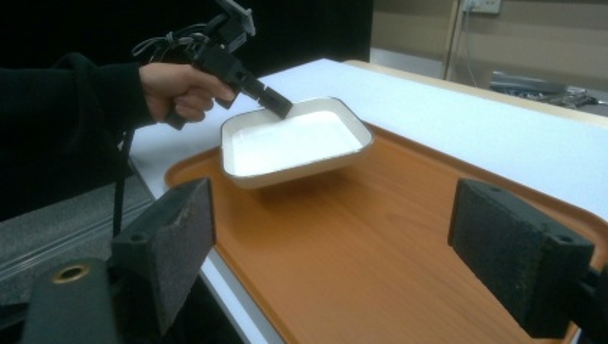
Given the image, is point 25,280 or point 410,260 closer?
point 410,260

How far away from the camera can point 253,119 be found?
0.398 m

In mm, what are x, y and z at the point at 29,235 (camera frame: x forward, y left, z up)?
(1216, 1077, -252)

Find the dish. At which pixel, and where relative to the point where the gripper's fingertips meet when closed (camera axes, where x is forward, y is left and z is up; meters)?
(294,141), offset (0.251, 0.019, 0.042)

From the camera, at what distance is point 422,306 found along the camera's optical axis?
0.738 feet

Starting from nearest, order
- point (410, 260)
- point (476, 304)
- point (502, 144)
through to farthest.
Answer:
1. point (476, 304)
2. point (410, 260)
3. point (502, 144)

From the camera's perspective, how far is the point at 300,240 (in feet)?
0.929

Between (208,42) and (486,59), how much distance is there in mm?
1159

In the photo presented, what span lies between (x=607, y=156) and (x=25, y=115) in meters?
0.632

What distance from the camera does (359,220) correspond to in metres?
0.298

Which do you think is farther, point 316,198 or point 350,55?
point 350,55

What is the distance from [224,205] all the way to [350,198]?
0.133 metres

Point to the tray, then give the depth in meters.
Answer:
(373, 242), 0.274 meters

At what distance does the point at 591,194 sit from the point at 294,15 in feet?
2.479

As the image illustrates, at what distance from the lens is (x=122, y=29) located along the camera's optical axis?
0.648 m

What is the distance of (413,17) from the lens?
134.7 centimetres

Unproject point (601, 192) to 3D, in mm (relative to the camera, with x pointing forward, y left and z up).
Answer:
(308, -296, -21)

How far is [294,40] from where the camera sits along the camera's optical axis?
86.4 cm

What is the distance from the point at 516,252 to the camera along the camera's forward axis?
0.234ft
